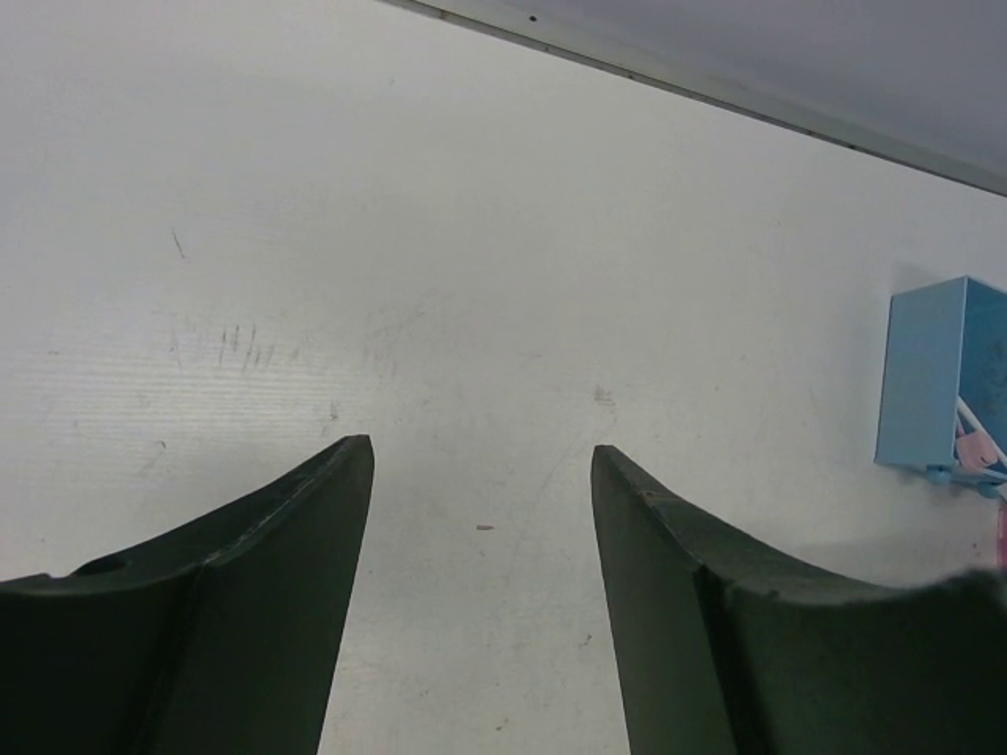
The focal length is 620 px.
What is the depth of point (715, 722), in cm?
6.7
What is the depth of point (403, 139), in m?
0.417
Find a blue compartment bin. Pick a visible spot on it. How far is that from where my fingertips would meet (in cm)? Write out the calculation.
Where the fingertips would meet: pixel (479, 455), depth ≈ 14.9 cm
Blue compartment bin: pixel (941, 428), depth ≈ 51.0 cm
Ahead = object depth - fingertip depth = 51.0 - 14.9 = 36.1 cm
Right of the fingertips ≈ 37.3 cm
Down from the fingertips ≈ 2.0 cm
Straight-line distance = sqrt(ahead^2 + right^2 + down^2) = sqrt(36.1^2 + 37.3^2 + 2.0^2) = 51.9 cm
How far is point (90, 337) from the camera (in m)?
0.338
